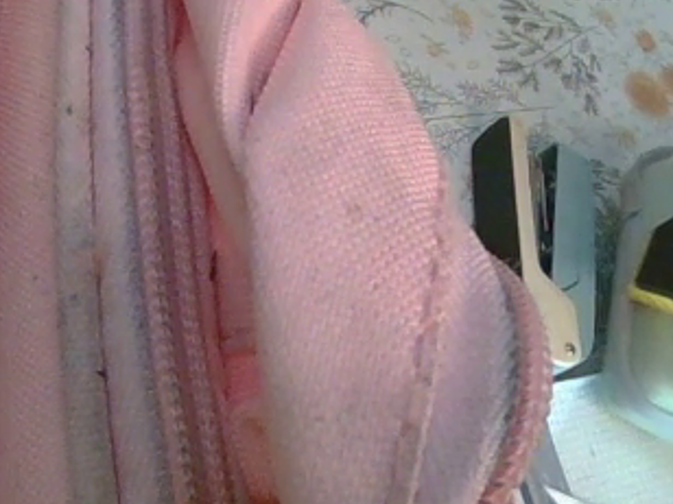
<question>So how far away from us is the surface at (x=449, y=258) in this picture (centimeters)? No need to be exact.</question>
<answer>8 cm from the camera.</answer>
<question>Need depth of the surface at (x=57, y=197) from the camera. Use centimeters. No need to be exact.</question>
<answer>It's roughly 10 cm from the lens.</answer>
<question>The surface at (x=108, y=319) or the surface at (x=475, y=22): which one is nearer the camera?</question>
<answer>The surface at (x=108, y=319) sits closer.</answer>
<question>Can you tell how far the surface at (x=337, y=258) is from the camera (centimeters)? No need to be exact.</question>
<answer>It's roughly 8 cm from the lens.</answer>
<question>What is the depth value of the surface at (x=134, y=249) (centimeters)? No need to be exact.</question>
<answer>10 cm or so.</answer>
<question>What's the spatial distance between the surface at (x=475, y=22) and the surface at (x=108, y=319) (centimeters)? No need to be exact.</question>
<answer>Looks like 52 cm.</answer>
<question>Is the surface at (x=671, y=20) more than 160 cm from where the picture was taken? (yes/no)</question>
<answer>No.</answer>
